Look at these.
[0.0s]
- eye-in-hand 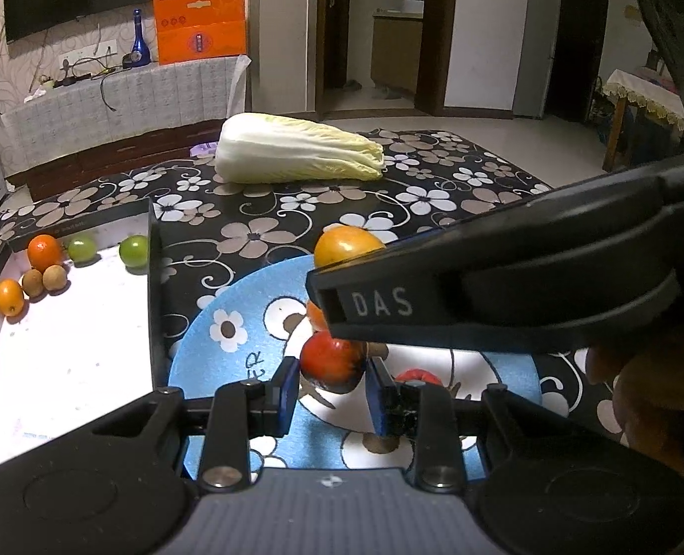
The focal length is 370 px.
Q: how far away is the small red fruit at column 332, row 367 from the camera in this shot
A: 146 mm.
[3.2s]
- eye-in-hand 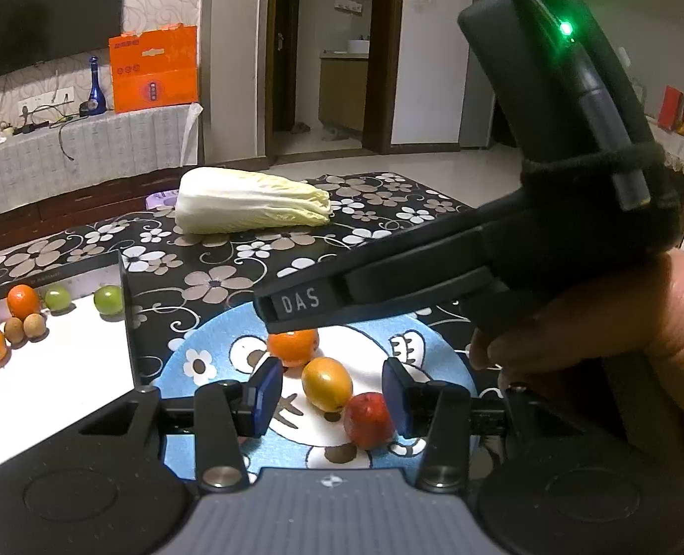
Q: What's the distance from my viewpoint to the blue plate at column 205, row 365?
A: 254 mm.
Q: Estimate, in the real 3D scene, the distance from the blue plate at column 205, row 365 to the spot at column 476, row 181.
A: 2574 mm.
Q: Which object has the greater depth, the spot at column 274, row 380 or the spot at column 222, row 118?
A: The spot at column 222, row 118.
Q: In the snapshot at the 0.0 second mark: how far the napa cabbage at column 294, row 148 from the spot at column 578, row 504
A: 418 mm.
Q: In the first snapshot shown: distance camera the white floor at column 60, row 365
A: 210 mm.
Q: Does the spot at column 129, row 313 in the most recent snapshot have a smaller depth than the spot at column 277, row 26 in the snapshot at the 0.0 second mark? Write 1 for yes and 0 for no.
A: 1
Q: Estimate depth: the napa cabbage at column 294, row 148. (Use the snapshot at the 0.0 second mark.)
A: 407 mm.
